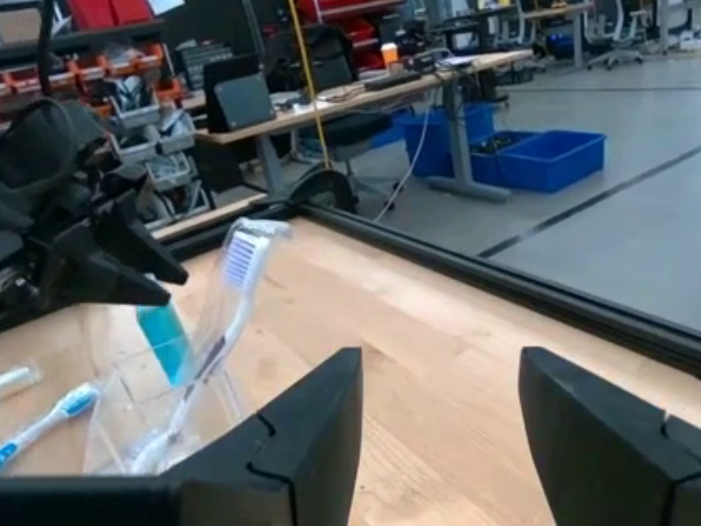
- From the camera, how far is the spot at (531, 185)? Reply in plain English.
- Along the camera's viewing axis, the spot at (531, 185) is 2.948 m out.
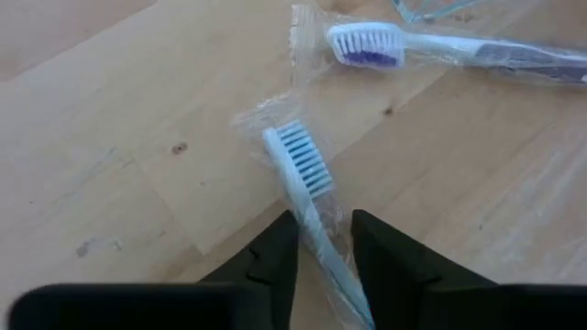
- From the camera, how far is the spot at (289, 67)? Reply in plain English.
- Along the camera's viewing axis, the spot at (289, 67) is 0.121 m out.
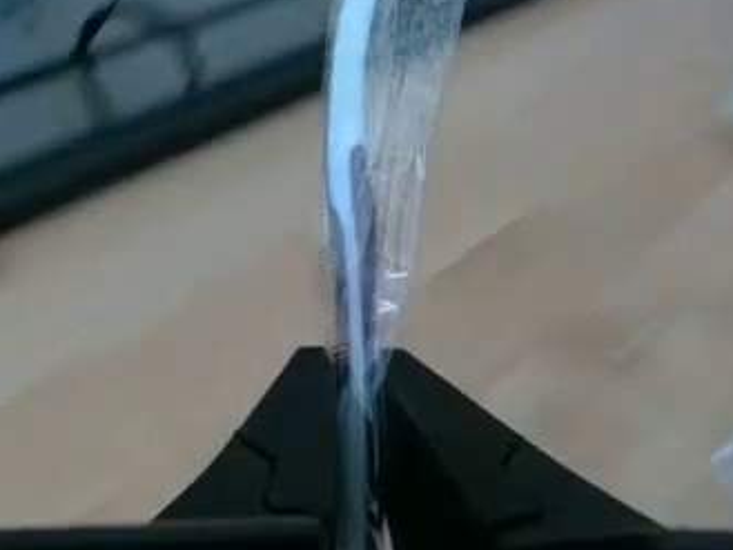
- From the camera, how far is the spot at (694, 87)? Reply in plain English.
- Along the camera's viewing axis, the spot at (694, 87) is 0.423 m out.
